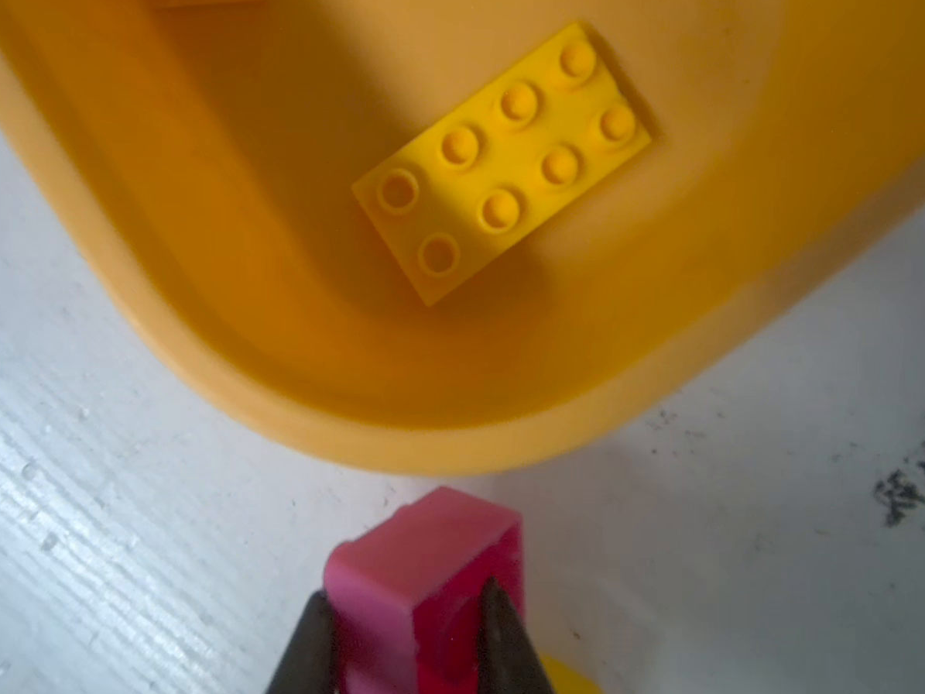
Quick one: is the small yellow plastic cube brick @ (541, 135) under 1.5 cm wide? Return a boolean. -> False
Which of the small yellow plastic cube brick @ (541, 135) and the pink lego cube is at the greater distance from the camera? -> The small yellow plastic cube brick.
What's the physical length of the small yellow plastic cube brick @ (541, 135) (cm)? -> 6.3 cm.
